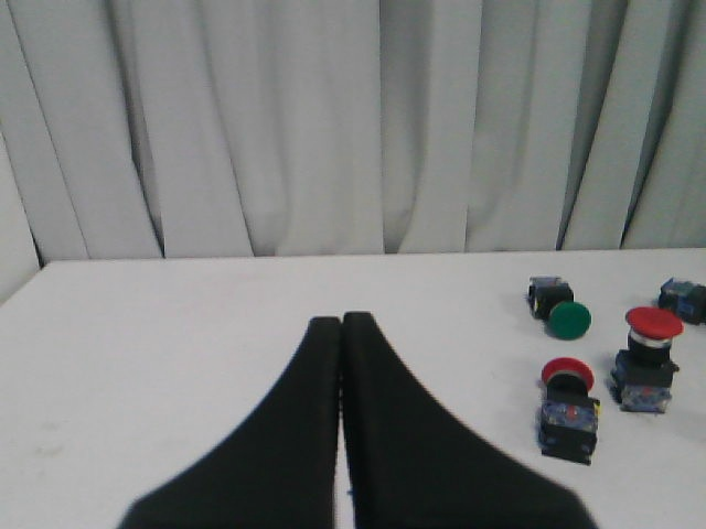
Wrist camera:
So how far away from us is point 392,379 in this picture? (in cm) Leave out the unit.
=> 9.3
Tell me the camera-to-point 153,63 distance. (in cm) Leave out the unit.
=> 59.0
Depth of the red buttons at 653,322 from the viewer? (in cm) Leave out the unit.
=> 42.2
